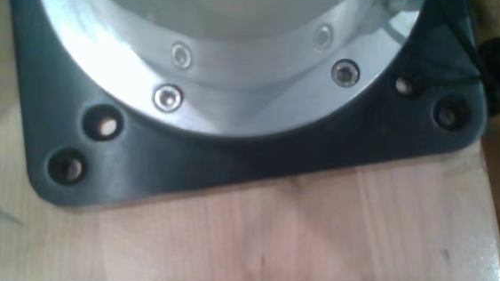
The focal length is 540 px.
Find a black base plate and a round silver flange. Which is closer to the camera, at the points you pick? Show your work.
Black base plate: pixel (258, 155), depth ≈ 15.9 cm
Round silver flange: pixel (241, 52), depth ≈ 10.7 cm
Compare the depths: 10.7 < 15.9
Answer: round silver flange
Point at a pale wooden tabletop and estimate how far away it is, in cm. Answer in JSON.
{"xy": [293, 257], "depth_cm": 17.6}
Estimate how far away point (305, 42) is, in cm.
10.9
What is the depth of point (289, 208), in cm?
17.7
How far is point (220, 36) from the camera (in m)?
0.099
